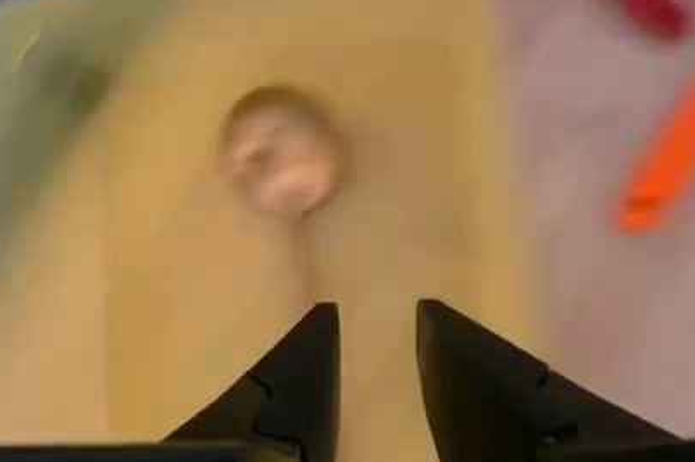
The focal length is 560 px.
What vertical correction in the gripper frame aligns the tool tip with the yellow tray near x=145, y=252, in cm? down by 4.5
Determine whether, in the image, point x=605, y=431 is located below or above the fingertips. Below.
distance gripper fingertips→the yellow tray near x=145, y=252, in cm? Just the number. 17.3
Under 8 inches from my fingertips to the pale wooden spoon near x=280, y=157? Yes.
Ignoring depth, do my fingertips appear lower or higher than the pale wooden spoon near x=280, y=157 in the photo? Lower.
